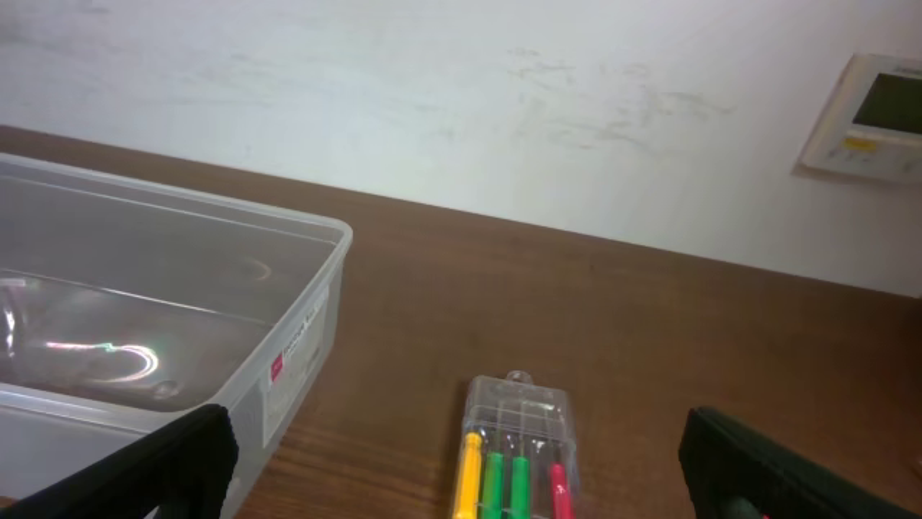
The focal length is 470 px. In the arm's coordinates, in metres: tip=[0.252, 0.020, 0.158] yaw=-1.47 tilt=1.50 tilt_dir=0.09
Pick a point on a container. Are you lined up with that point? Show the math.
Container: at (516, 483)
Spot straight below the gripper: below the image
Gap right in the image ≈ 0.058 m
Gap up in the image ≈ 0.108 m
Image right, in the arm's axes = (cos(yaw), sin(yaw)) = (cos(-1.47), sin(-1.47)) = (0.101, -0.995)
Image up, in the arm's axes = (-sin(yaw), cos(yaw)) = (0.995, 0.101)
Move = gap right × image right + gap up × image up = 0.058 × (0.101, -0.995) + 0.108 × (0.995, 0.101) = (0.113, -0.047) m
New position = tip + move = (0.252, 0.020) + (0.113, -0.047) = (0.365, -0.027) m
Length of the move = √(0.113² + (-0.047)²) = 0.122 m
Lined up (within 0.02 m)? 0.122 ≥ 0.02, so no
